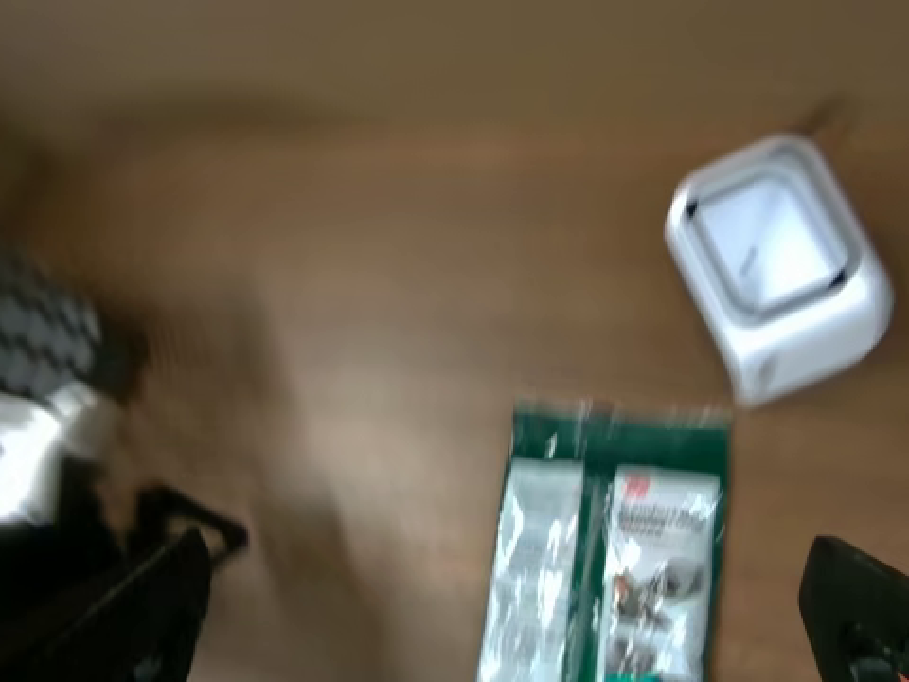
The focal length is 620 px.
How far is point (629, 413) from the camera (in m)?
0.41
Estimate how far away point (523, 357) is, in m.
0.46
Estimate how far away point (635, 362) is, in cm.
42.7
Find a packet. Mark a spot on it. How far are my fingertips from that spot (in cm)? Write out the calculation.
Where the fingertips would meet: pixel (503, 565), depth ≈ 9.5 cm
Packet: pixel (606, 571), depth ≈ 37.0 cm
Ahead = object depth − fingertip depth = 37.0 − 9.5 = 27.5 cm
Right of the fingertips ≈ 6.2 cm
Down from the fingertips ≈ 10.5 cm
Total distance = √(ahead² + right² + down²) = √(27.5² + 6.2² + 10.5²) = 30.1 cm
